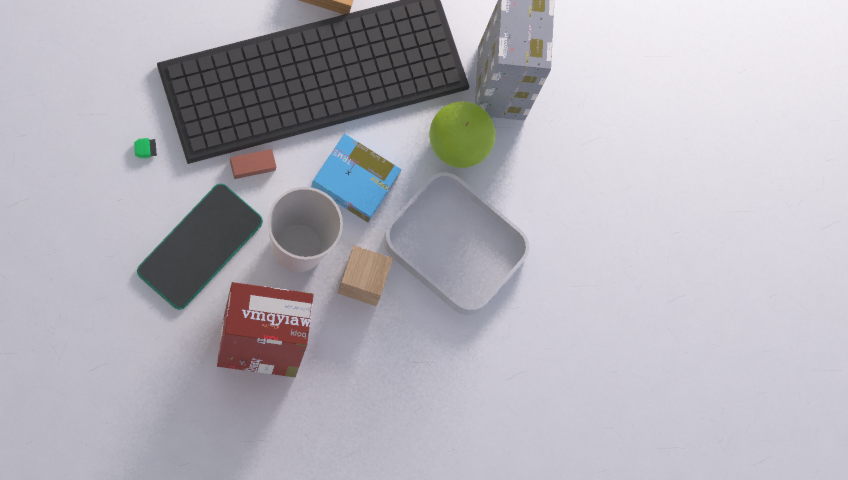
Estimate how far from the lens the box located at (356, 177) is. 11.0 feet
Where along the depth axis is the tray located at (456, 243), counting from the camera? 11.0 feet
Find the depth of the spot at (721, 412). 11.0 feet
What's the distance to the plug located at (145, 148) from the camera position? 11.0 feet
Can you tell if the spot at (540, 278) is more than 5 feet away from the camera? Yes
